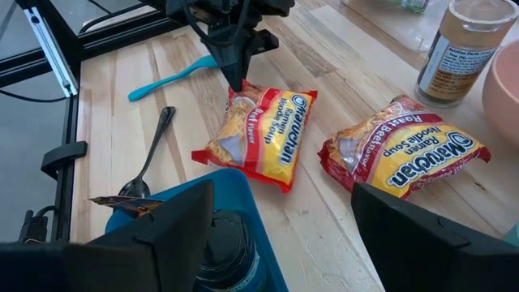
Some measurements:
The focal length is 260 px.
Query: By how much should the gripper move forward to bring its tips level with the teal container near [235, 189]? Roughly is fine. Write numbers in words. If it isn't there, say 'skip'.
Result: Twelve centimetres
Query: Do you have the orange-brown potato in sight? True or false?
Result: False
